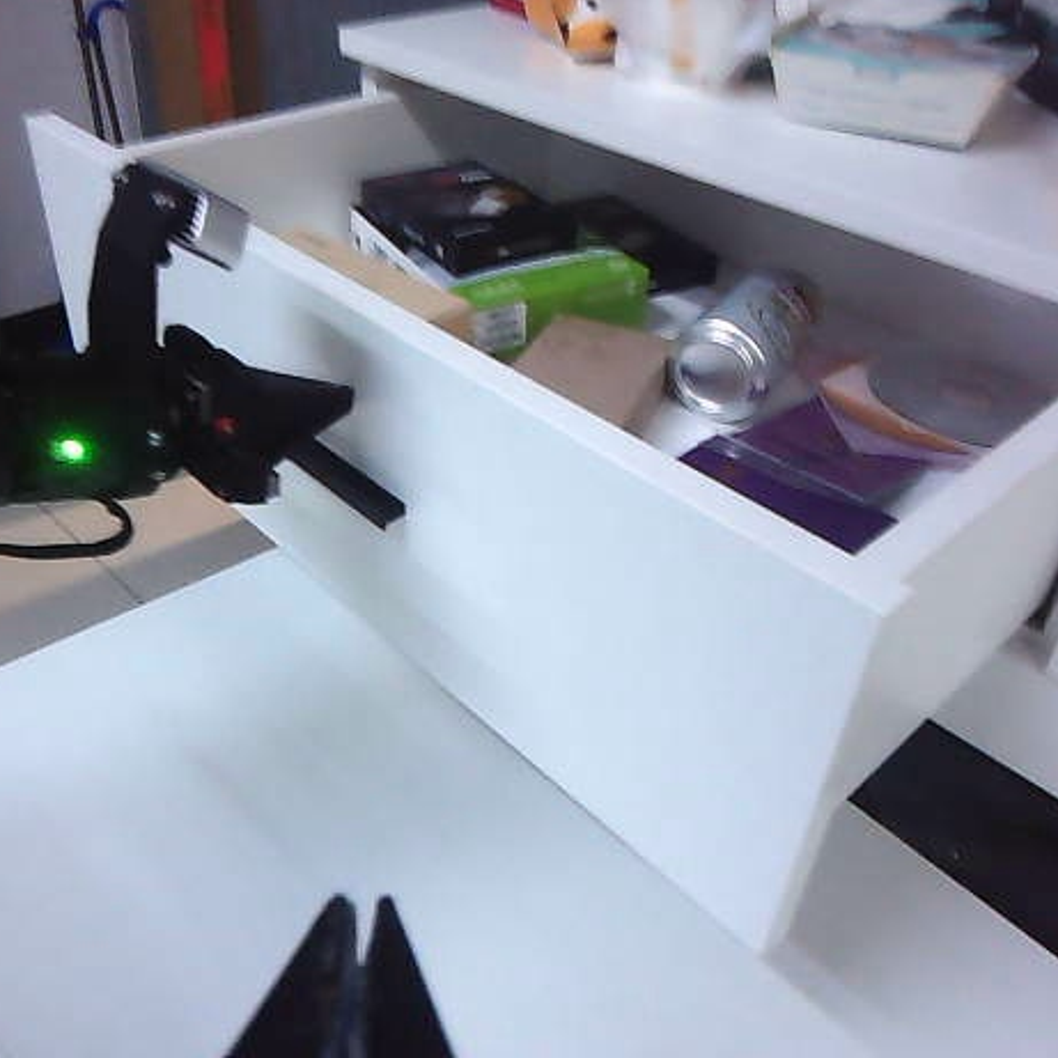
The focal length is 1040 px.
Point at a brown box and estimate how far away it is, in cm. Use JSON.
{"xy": [607, 368], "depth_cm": 65.2}
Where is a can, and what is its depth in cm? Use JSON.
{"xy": [740, 347], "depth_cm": 62.3}
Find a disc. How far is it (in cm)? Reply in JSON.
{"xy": [974, 402], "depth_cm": 59.4}
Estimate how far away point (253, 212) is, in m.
0.745
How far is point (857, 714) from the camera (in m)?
0.362
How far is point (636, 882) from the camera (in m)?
0.577
